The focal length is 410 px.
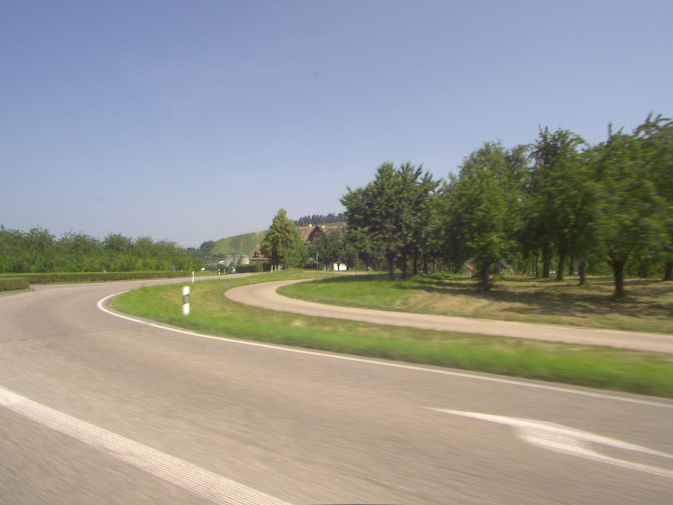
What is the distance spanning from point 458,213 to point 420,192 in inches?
237

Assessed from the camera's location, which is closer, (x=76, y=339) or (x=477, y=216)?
(x=76, y=339)

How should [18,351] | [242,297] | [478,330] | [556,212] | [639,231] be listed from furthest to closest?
[242,297] → [556,212] → [639,231] → [478,330] → [18,351]

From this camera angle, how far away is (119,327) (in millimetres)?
10292

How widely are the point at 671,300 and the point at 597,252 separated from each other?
39.7 ft

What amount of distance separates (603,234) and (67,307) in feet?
60.6

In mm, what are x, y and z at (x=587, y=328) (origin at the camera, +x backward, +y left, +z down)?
(-11632, -7290, 2103)

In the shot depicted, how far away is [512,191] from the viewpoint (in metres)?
26.3

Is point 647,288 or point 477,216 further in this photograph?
point 647,288

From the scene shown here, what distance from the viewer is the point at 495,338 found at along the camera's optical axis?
964 centimetres

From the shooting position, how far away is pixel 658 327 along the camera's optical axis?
37.0ft

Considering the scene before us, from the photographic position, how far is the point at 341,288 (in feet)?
79.2

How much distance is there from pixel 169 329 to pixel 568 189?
1670cm

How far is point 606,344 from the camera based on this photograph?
30.5ft

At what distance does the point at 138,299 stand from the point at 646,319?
18842mm

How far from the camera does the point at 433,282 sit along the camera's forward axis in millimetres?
31615

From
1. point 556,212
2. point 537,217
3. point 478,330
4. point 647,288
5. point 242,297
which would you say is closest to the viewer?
point 478,330

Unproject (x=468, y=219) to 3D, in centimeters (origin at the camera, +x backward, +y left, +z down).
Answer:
(-2266, -735, -174)

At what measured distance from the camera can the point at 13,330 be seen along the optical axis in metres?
9.64

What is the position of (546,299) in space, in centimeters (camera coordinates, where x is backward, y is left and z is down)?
(-2128, -1108, 238)

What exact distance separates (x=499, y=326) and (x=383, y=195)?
17.0 m

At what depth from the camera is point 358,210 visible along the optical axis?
29468 millimetres

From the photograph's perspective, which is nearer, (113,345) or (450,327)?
(113,345)
